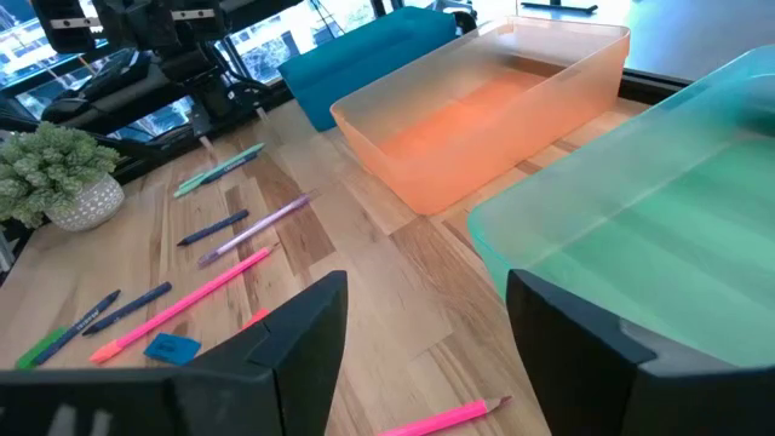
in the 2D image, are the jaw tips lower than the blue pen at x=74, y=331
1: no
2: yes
1
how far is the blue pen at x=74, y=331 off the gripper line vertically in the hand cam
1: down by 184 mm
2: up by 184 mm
1
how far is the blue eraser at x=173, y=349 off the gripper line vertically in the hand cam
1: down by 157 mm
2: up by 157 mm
1
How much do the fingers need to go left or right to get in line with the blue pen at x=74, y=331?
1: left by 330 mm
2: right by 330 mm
1
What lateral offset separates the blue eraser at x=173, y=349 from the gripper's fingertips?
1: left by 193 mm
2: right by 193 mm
1
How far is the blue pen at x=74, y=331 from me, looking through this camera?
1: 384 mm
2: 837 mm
1
